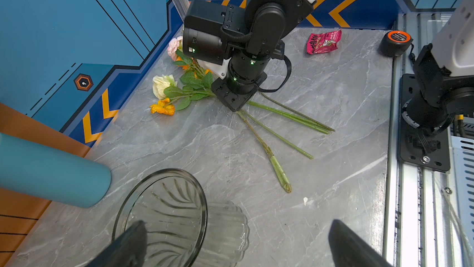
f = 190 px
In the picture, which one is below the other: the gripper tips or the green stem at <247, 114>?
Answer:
The gripper tips.
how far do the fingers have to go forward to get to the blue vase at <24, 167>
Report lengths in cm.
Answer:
Around 20.1 cm.
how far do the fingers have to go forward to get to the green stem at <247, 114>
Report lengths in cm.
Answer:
Around 36.7 cm.
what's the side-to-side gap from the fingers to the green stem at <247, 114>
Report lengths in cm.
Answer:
2.9 cm right.
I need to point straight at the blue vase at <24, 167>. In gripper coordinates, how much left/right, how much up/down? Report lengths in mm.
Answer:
365 mm left, 121 mm down.
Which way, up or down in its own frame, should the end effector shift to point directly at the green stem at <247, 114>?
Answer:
Down.
